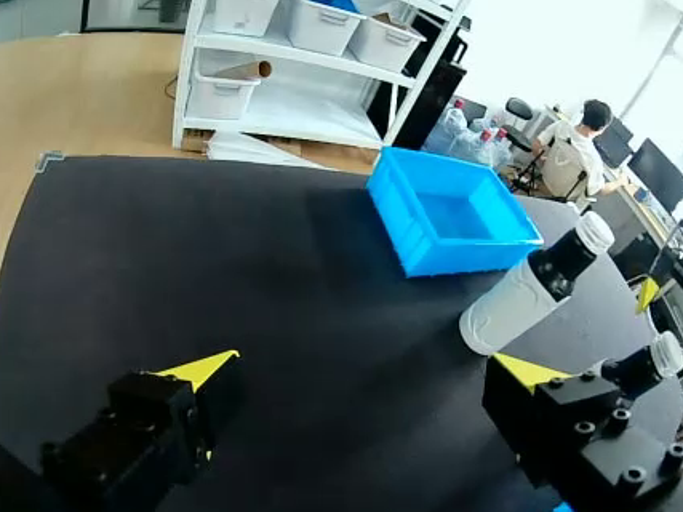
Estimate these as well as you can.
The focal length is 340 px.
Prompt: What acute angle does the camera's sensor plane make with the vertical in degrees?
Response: 47

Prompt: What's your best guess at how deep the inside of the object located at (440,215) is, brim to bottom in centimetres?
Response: 7

